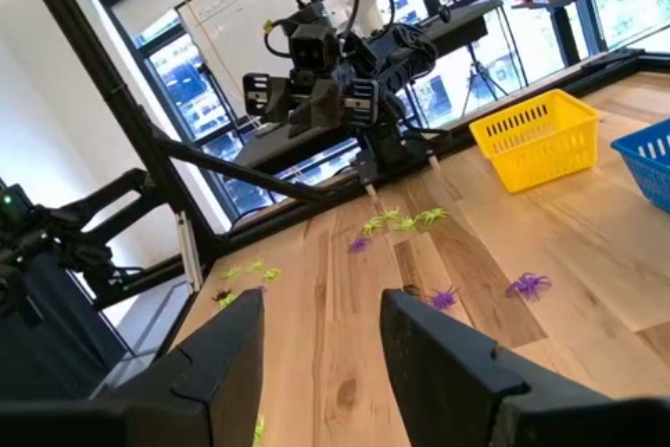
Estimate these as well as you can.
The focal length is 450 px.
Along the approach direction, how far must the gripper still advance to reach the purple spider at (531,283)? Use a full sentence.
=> Along the tool axis, the purple spider at (531,283) sits beyond the tool tip by 23.6 cm.
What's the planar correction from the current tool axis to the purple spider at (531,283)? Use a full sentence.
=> The gripper should go 19.3 cm to the right and 11.5 cm down.
